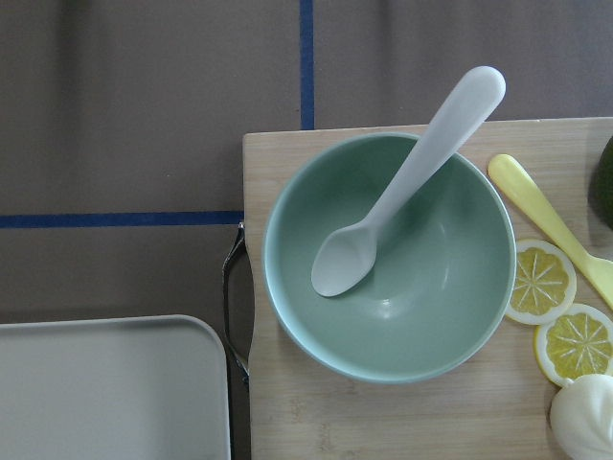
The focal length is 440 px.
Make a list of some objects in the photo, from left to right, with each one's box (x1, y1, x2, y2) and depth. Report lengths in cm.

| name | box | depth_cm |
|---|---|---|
| gray tray | [0, 315, 230, 460] | 32.7 |
| wooden cutting board | [243, 118, 613, 460] | 30.8 |
| green bowl | [262, 133, 515, 383] | 27.7 |
| white spoon | [311, 66, 506, 297] | 27.8 |
| yellow spoon | [488, 154, 613, 309] | 31.2 |
| lemon slice | [506, 240, 577, 325] | 30.8 |
| lemon slice | [534, 304, 613, 386] | 30.6 |
| white garlic bulb | [550, 375, 613, 460] | 28.0 |

